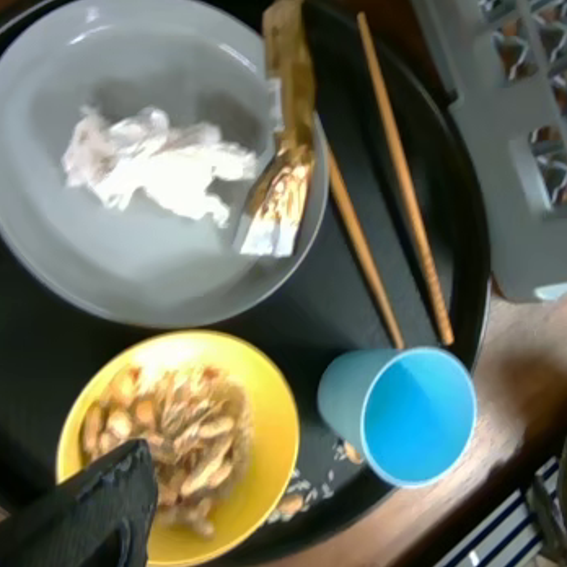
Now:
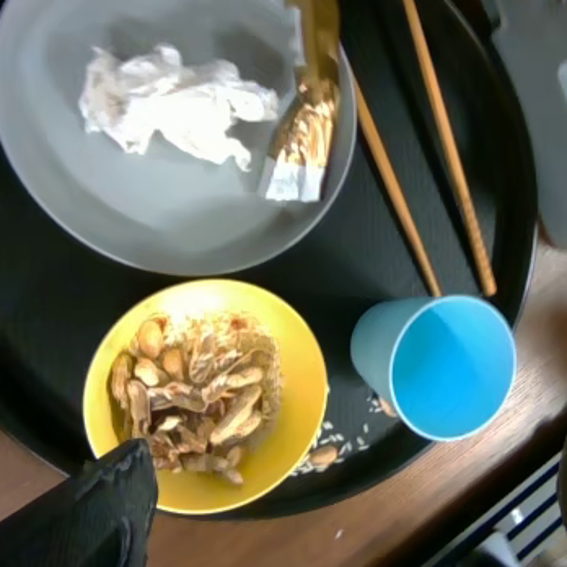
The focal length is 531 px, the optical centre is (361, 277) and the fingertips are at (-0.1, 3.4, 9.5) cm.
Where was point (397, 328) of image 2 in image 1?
[367, 380]
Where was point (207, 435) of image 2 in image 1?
[178, 487]
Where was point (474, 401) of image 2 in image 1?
[439, 446]
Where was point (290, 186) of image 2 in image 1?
[264, 242]
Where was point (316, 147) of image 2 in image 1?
[291, 206]
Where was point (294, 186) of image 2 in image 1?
[268, 242]
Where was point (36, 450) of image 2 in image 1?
out of view
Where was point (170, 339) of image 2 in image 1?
[142, 390]
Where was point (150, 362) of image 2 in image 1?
[122, 413]
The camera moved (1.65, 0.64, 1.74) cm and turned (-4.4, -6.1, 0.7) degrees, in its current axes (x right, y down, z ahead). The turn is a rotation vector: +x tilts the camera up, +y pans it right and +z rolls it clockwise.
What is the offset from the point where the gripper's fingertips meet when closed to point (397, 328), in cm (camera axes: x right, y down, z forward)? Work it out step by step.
In image 1: (367, 380)
Lens distortion: small
Without the rotation = (367, 380) rotated by (4.4, 6.1, -0.7) degrees = (424, 338)
Disparity in x = 424 − 397 = 27 px
Pixels from centre = 424 − 361 = 63 px
Depth = (focal length × move right − pixels from centre × move ahead) / disparity = (531 × 1.65 − 63 × 1.74) / 27 = (876.15 − 109.62) / 27 = 766.53 / 27 = 28.4 cm
Right of the camera = (x − centre x) × depth / focal length = (397 − 361) × 28.4 / 531 = 1.9 cm
Down from the camera = (y − centre y) × depth / focal length = (328 − 277) × 28.4 / 531 = 2.7 cm
Offset = (right, down, depth) − fingertips = (1.9, 2.7, 28.4) − (-0.1, 3.4, 9.5) = (2.0, -0.7, 18.9) cm
Is that point where the fingertips would close? no
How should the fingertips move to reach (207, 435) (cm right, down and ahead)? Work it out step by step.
In image 1: (178, 487)
Lens distortion: small
Without the rotation = (178, 487) rotated by (4.4, 6.1, -0.7) degrees = (245, 438)
Disparity in x = 245 − 207 = 38 px
Pixels from centre = 245 − 361 = -116 px
Depth = (focal length × move right − pixels from centre × move ahead) / disparity = (531 × 1.65 − (-116) × 1.74) / 38 = (876.15 − (-201.84)) / 38 = 1077.99 / 38 = 28.4 cm
Right of the camera = (x − centre x) × depth / focal length = (207 − 361) × 28.4 / 531 = -8.2 cm
Down from the camera = (y − centre y) × depth / focal length = (435 − 277) × 28.4 / 531 = 8.5 cm
Offset = (right, down, depth) − fingertips = (-8.2, 8.5, 28.4) − (-0.1, 3.4, 9.5) = (-8.1, 5.1, 18.9) cm
Is that point where the fingertips would close? no
